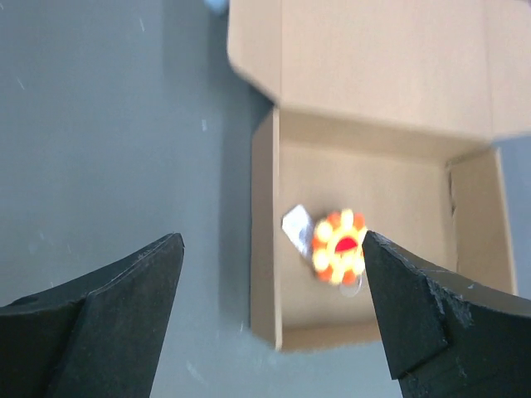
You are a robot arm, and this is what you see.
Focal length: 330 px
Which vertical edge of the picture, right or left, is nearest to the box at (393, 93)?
right
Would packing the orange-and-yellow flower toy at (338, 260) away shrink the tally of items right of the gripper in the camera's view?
yes
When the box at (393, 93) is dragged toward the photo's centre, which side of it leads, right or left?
left
